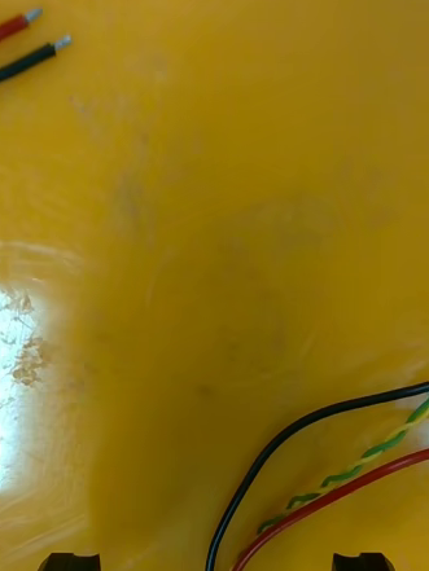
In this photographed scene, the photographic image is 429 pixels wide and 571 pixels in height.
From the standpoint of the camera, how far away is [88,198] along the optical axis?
8.7 centimetres

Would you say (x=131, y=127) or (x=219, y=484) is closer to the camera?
(x=131, y=127)

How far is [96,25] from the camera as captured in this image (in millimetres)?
79

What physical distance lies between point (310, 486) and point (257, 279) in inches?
1.89

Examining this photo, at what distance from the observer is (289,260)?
9.1 centimetres

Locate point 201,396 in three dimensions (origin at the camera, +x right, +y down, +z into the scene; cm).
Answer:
(-0.3, 2.2, 9.9)

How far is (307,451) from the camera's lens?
0.104 meters

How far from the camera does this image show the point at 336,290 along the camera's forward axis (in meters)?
0.093

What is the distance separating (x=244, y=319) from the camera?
0.094 meters

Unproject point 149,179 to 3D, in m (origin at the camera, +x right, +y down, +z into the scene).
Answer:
(-0.011, -0.017, 0.086)

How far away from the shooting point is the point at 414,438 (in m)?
0.103

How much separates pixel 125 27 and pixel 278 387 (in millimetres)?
67

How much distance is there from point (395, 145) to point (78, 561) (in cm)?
9.5

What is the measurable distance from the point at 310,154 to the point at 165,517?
0.263 feet

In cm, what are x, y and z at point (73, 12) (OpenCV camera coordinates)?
(-2.1, -4.1, 7.8)

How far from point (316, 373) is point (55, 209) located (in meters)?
0.056

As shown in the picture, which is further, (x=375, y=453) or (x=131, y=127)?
(x=375, y=453)

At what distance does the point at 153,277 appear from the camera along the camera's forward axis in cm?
9.2

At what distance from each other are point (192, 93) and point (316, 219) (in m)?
0.029

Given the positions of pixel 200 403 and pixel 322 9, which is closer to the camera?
pixel 322 9

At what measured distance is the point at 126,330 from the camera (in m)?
0.095
